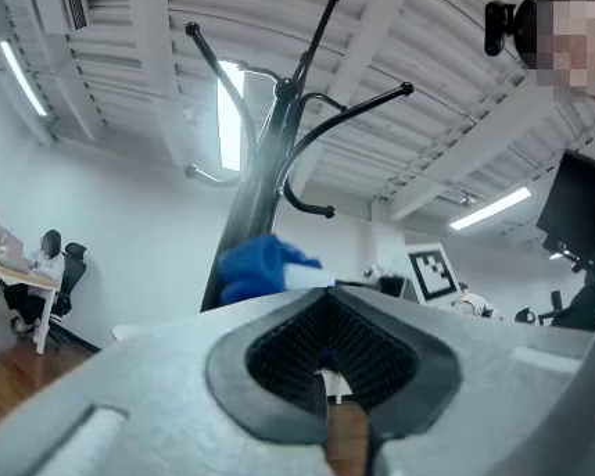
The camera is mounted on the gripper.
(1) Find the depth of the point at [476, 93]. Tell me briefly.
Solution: Approximately 1.25 m.
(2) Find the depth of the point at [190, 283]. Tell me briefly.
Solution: Approximately 2.74 m.
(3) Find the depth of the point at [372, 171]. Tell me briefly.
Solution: Approximately 2.70 m.
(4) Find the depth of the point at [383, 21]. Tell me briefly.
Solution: Approximately 0.81 m.
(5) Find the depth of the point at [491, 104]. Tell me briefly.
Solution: Approximately 1.29 m.
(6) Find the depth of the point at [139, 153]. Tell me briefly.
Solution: Approximately 2.81 m.
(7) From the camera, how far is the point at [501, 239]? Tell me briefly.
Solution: Its depth is about 3.90 m.
